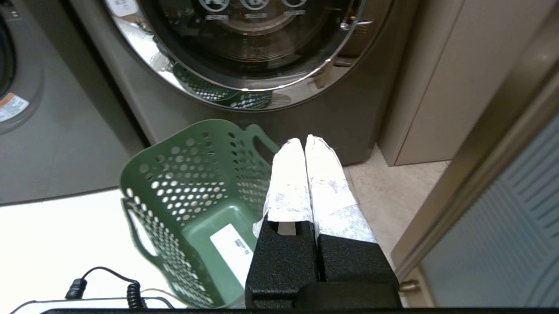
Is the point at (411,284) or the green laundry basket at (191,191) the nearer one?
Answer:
point at (411,284)
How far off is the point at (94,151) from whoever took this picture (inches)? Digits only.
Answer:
30.0
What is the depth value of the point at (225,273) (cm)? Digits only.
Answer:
70.7
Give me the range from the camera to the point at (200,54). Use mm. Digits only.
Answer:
562
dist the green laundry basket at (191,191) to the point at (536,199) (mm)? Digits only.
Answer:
662
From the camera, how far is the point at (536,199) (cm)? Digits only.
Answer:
30.9
